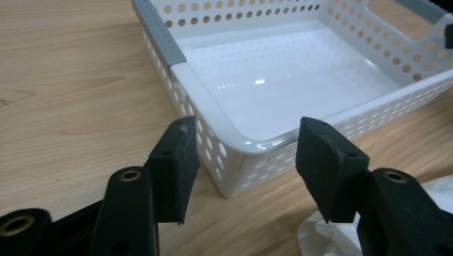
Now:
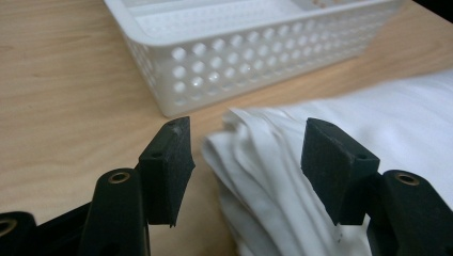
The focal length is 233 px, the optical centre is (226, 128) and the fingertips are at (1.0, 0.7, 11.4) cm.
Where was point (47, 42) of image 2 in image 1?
[75, 85]
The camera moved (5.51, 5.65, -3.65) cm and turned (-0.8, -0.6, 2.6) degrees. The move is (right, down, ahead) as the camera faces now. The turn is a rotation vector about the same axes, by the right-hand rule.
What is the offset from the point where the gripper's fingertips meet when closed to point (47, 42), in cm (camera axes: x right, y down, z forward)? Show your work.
Match in image 1: (75, 85)
Lens distortion: small
With the camera's turn undone = (75, 85) rotated by (0.8, 0.6, -2.6) degrees = (76, 89)
Disparity in y = 89 - 42 = 47 px
Pixels from centre = 89 - 128 = -39 px
Depth = (focal length · move down - pixels from centre · move ahead) / disparity = (233 · 5.65 - (-39) · (-3.65)) / 47 = (1316.45 - 142.35) / 47 = 1174.1 / 47 = 25.0 cm
Right of the camera ≈ -19.5 cm
Down from the camera ≈ -9.4 cm
From the fingertips = (right, down, depth) - fingertips = (-19.5, -9.4, 25.0) - (1.0, 0.7, 11.4) = (-20.5, -10.1, 13.6) cm
Between the fingers? no
